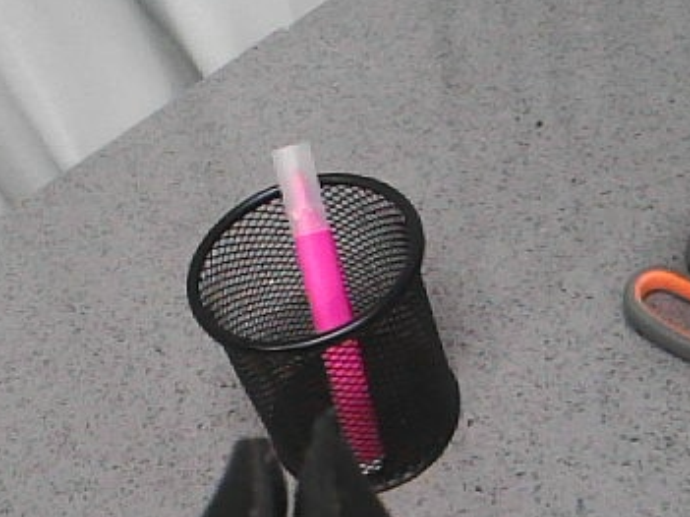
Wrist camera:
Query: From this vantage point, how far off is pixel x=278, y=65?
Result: 0.630 meters.
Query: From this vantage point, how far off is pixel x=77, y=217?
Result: 0.565 meters.
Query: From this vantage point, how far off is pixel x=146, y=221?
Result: 0.547 meters.
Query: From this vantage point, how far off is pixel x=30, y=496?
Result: 0.425 meters.
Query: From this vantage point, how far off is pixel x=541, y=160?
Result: 0.501 meters.
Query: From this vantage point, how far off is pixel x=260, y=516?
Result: 0.091 meters.
